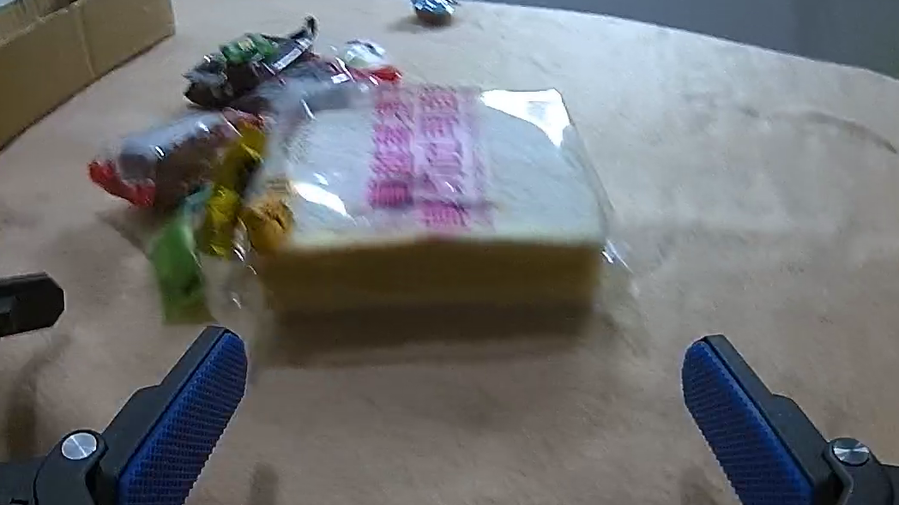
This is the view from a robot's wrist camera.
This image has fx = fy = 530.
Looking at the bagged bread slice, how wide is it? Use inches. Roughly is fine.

4

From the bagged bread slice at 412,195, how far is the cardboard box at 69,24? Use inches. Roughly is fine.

12

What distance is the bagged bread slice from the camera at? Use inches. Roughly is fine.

6

